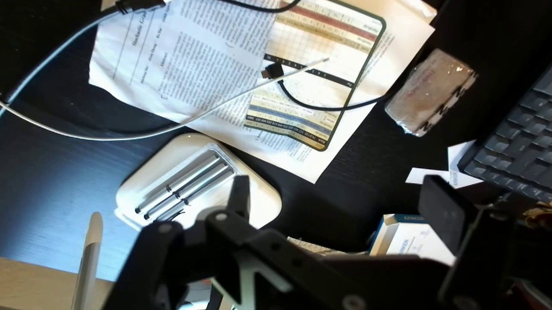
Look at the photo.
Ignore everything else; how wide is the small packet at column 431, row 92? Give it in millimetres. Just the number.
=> 49
